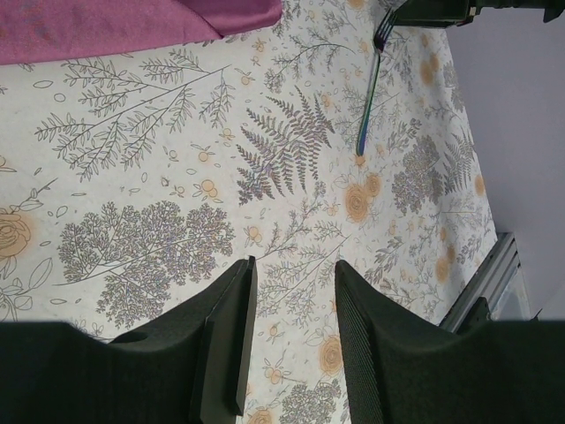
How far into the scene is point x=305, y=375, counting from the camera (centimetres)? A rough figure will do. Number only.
37
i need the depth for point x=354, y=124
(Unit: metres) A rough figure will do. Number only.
0.45
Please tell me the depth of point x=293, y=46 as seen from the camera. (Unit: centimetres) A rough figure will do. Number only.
40
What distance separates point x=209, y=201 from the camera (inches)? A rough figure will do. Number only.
13
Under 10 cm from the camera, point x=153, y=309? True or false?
false
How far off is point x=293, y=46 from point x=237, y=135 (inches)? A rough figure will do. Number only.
5
